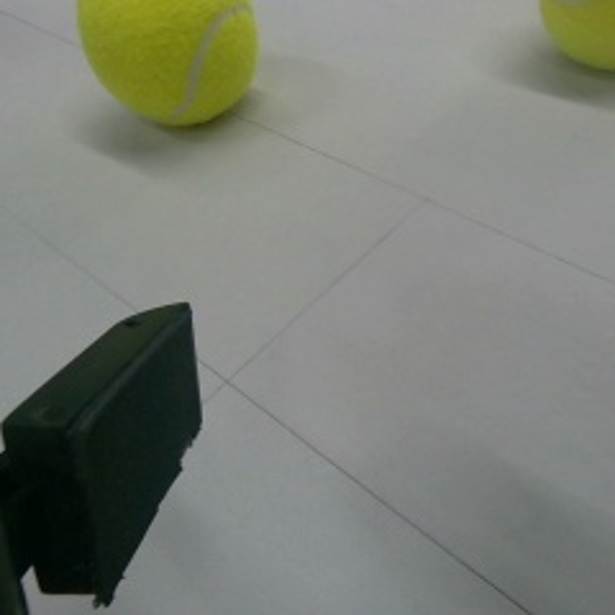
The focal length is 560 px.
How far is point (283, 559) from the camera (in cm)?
12.1
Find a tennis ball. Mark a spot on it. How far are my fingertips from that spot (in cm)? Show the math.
Where the fingertips would meet: at (417, 339), depth ≈ 11.2 cm
Tennis ball: at (167, 47), depth ≈ 19.1 cm
Forward = object depth − fingertip depth = 19.1 − 11.2 = 7.9 cm
Right of the fingertips ≈ -8.0 cm
Down from the fingertips ≈ -9.6 cm
Straight-line distance = √(forward² + right² + down²) = √(7.9² + (-8.0)² + (-9.6)²) = 14.8 cm
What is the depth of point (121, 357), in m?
0.075
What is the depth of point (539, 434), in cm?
13.7
